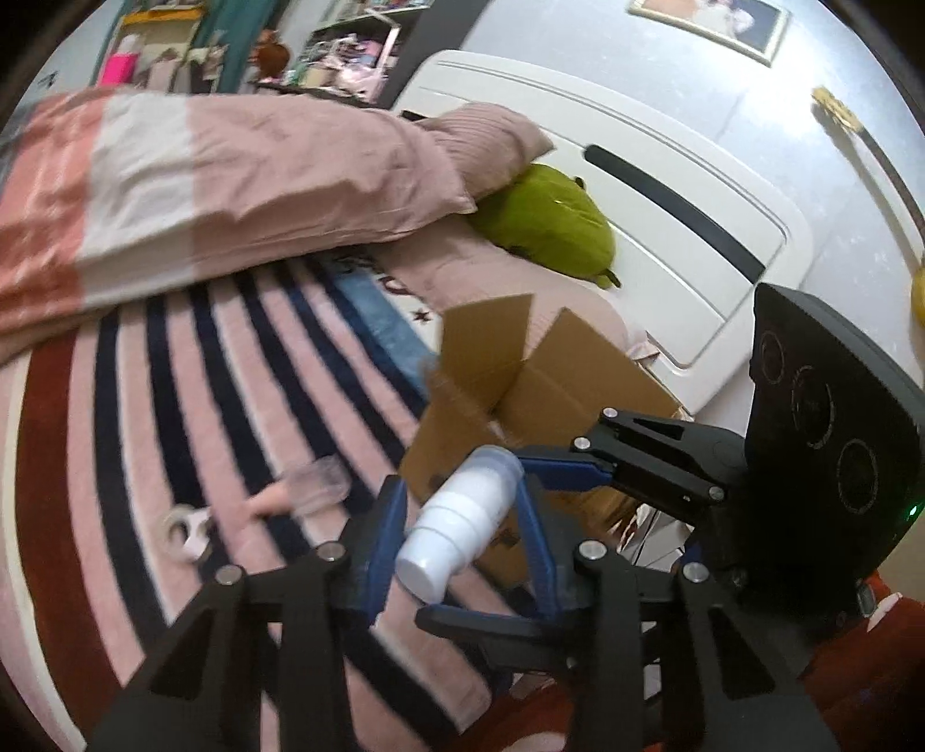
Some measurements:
**Question:** check: width of the white bottle < 0.01 metres?
**Answer:** Nope.

**Question:** Estimate how far the cardboard box @ (489, 395) lies from the green plush @ (544, 217) in the physical scene. No need to be exact. Tell me briefly.
**Answer:** About 0.47 metres apart.

**Question:** Straight-line distance, the white headboard @ (701, 228) to the white bottle @ (454, 529)? No need to be exact. Tell me briefly.
**Answer:** Around 0.84 metres, point to point.

**Question:** Checking: how far is the white bottle from my camera right now? No need to be exact. Tell me briefly.
**Answer:** I'd say 0.10 metres.

**Question:** Pick the nearer of the cardboard box and the green plush. Tell me briefly.
**Answer:** The cardboard box, it seems.

